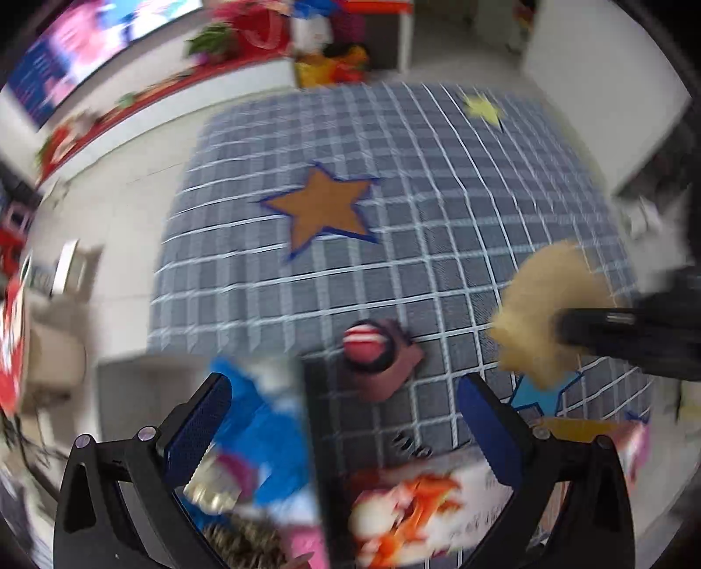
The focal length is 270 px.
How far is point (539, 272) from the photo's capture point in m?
0.114

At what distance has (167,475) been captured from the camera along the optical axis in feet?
0.168

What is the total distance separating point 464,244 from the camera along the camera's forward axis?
0.286 m

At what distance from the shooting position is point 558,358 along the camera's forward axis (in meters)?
0.112

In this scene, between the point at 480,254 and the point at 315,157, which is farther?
the point at 315,157

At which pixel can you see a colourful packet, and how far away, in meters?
(421, 512), 0.155 meters

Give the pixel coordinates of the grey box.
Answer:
(309, 420)

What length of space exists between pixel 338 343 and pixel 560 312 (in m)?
0.200

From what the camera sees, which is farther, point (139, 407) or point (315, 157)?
point (315, 157)

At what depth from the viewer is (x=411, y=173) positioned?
31.8 cm

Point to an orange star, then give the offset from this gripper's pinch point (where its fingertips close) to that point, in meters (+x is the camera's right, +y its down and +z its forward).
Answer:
(322, 210), offset (-0.025, -0.139, 0.176)

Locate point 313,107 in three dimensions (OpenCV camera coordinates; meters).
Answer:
(-0.051, -0.324, 0.371)

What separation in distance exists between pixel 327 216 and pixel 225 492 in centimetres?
31.4

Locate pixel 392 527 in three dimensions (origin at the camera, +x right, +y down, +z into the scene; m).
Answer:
(0.039, 0.181, 0.153)

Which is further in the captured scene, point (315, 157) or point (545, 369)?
point (315, 157)

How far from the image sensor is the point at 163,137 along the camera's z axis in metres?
1.182

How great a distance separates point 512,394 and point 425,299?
14.6 cm

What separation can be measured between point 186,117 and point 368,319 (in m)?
1.833

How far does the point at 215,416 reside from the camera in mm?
89

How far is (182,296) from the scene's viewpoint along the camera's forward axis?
27.9 cm
